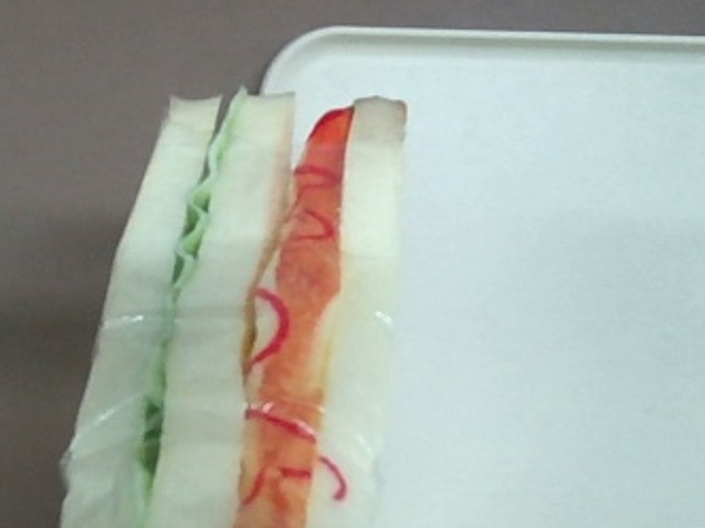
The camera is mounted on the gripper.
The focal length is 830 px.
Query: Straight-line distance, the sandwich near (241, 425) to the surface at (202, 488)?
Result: A string stretched from the sandwich near (241, 425) to the surface at (202, 488) would measure 0.011 meters.
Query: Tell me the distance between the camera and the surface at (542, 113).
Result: Along the camera's viewing axis, the surface at (542, 113) is 0.375 meters out.
